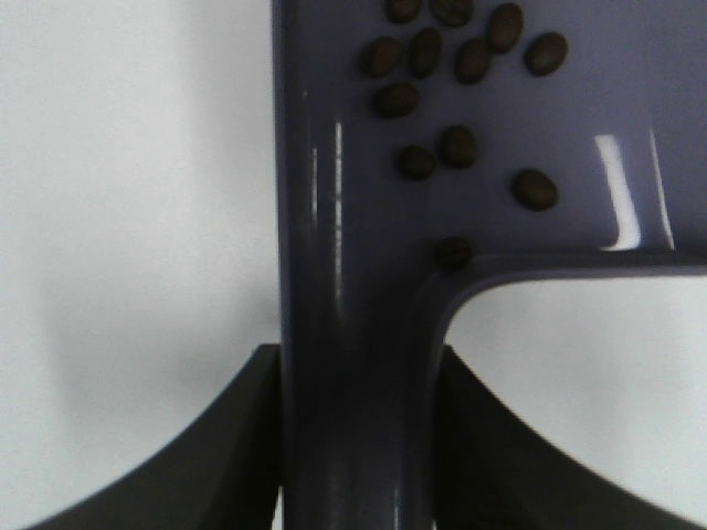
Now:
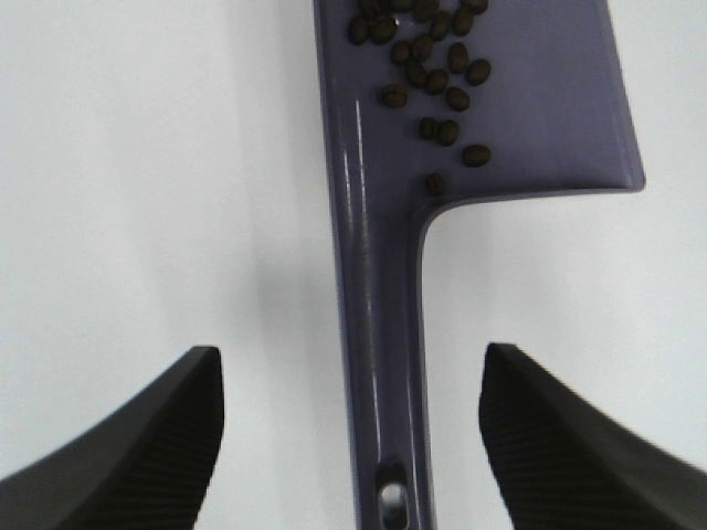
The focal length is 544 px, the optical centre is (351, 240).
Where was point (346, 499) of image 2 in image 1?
out of view
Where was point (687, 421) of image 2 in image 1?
out of view
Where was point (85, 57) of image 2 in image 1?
[29, 71]
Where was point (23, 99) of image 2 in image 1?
out of view
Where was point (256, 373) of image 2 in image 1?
hidden
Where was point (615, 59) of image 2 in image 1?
out of view
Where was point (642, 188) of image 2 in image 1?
out of view
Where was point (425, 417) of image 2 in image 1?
out of view
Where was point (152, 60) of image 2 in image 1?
[120, 80]
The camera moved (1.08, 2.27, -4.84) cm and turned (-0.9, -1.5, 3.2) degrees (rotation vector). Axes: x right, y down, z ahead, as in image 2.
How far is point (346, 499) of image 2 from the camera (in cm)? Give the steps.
In image 1: out of view, so can't triangulate
Depth ~ 21.3 cm
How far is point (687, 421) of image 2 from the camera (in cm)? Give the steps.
In image 1: out of view, so can't triangulate
Depth ~ 21.6 cm
